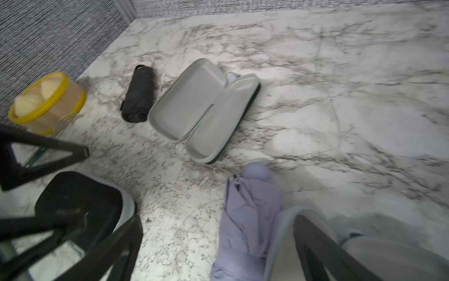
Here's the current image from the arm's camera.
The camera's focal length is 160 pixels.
Q1. If the jaws kept going straight ahead, would they pass within 1.1 inches of the lavender fabric umbrella?
A1. no

Q2. What's the forward offset of the lavender fabric umbrella from the fingertips along the tool axis? Give it in inches.
A2. about 3.0 inches

